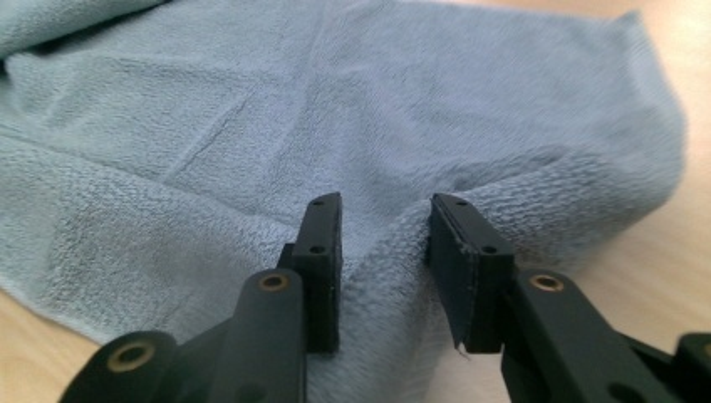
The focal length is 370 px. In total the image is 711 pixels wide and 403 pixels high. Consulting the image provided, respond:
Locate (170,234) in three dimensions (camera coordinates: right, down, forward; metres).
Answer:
(-0.085, 0.015, 0.167)

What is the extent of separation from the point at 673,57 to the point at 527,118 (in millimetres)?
132

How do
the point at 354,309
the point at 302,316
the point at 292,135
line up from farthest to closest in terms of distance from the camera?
the point at 292,135, the point at 354,309, the point at 302,316

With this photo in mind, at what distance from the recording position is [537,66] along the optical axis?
21.3 centimetres

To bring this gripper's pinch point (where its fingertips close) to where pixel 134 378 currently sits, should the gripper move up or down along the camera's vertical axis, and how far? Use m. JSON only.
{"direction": "down", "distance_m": 0.020}

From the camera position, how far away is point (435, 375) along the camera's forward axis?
13.9 centimetres

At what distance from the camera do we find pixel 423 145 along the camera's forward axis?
186mm

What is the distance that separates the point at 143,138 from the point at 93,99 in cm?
6.1

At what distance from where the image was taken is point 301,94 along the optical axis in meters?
0.219

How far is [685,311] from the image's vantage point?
5.94 inches

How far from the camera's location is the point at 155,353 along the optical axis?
58mm

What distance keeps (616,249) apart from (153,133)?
0.255m

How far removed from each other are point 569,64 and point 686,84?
0.076 metres

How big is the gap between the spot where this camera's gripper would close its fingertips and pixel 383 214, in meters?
0.055

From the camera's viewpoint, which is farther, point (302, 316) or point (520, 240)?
point (520, 240)

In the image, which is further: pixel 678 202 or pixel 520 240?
pixel 678 202

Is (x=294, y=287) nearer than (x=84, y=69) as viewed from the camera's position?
Yes

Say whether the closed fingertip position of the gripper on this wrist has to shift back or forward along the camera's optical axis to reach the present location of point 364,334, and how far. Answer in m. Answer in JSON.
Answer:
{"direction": "back", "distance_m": 0.024}

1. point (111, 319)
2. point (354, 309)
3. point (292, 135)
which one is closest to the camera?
point (354, 309)

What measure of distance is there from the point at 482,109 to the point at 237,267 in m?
0.148

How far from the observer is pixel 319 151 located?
0.194m

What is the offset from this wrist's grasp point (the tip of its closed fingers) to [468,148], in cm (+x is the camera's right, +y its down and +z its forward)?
(4.8, -3.3, 6.9)

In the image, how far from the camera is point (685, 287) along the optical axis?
0.156 meters

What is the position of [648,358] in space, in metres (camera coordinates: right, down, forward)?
(0.050, 0.027, 0.061)

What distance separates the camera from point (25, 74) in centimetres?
25.6

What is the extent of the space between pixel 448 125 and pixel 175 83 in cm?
17.8

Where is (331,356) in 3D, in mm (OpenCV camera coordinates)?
(-6, 37, 85)
